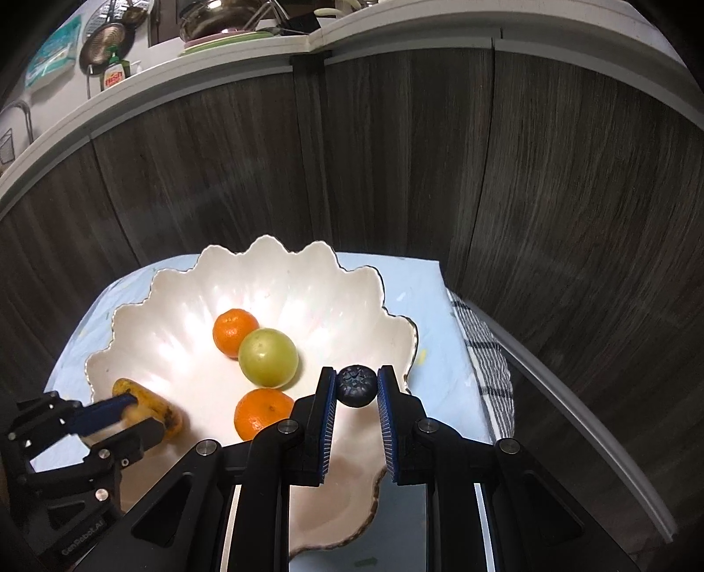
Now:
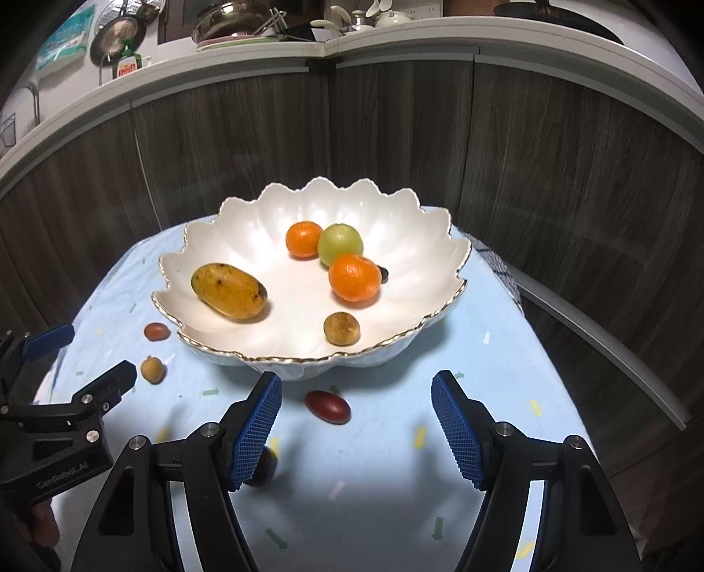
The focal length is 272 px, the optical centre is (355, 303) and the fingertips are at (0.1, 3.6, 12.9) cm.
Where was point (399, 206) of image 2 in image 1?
[361, 290]
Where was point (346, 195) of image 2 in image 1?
[298, 262]
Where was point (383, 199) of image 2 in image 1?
[342, 276]
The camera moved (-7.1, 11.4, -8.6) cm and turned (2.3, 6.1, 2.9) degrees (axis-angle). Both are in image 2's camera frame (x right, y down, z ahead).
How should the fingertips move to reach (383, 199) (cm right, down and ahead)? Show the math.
In image 1: (342, 276)
Lens distortion: too large to triangulate
Estimated depth ≈ 31.3 cm
Right of the camera ≈ 3.3 cm
Down from the camera ≈ -12.8 cm
Offset = (right, down, depth) − fingertips = (3.3, -12.8, 31.3) − (0.1, 3.6, 12.9) = (3.2, -16.4, 18.4) cm
If I closed now, would that point be between the fingertips? no
